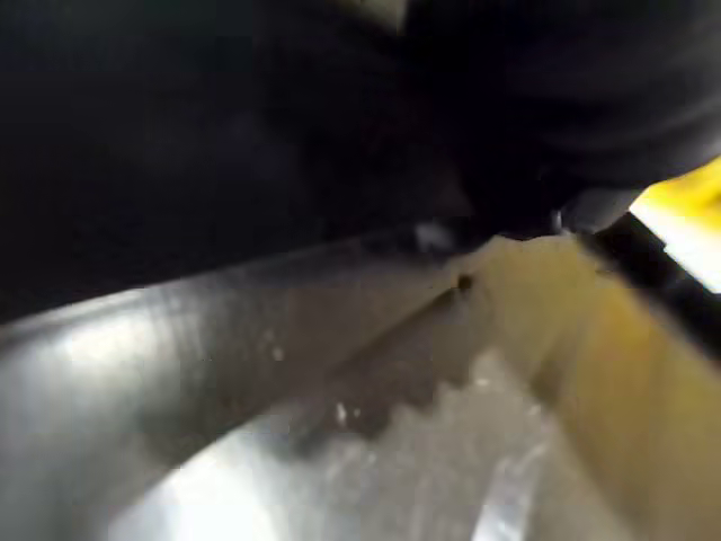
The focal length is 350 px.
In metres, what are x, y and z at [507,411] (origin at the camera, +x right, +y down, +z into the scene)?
(0.037, 0.032, 0.094)

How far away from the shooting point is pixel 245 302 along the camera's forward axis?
0.220ft

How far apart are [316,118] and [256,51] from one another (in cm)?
1.8

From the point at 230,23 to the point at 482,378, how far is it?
0.331 feet

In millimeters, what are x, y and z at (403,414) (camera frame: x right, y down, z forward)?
(8, 27, 77)

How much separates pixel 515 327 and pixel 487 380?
0.026 m

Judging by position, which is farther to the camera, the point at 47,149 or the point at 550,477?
the point at 550,477

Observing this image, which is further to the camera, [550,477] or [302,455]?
[550,477]

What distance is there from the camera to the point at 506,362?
0.103m

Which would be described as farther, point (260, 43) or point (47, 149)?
point (260, 43)

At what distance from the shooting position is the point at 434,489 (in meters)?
0.073

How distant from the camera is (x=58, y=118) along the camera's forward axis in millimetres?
54

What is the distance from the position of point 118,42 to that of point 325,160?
42 mm

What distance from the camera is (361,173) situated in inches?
3.57

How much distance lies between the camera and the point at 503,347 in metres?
0.105

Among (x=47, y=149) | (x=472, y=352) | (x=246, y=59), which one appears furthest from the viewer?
(x=472, y=352)

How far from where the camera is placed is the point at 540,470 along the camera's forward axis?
0.089 m

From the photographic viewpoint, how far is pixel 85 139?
0.056 meters

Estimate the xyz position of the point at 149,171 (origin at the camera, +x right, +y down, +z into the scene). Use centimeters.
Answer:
(-3.8, -2.0, 6.1)

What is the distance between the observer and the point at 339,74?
90 millimetres

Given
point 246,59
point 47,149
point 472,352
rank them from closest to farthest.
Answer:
1. point 47,149
2. point 246,59
3. point 472,352

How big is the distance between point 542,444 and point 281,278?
0.080 meters

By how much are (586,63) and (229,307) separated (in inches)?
3.04
